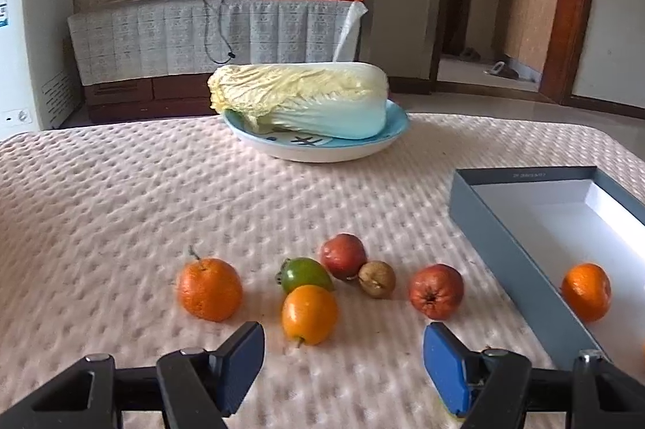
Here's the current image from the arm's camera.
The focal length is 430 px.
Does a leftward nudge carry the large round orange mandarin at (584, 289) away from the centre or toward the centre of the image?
toward the centre
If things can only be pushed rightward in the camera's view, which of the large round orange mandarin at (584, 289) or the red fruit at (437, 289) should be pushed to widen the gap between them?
the large round orange mandarin
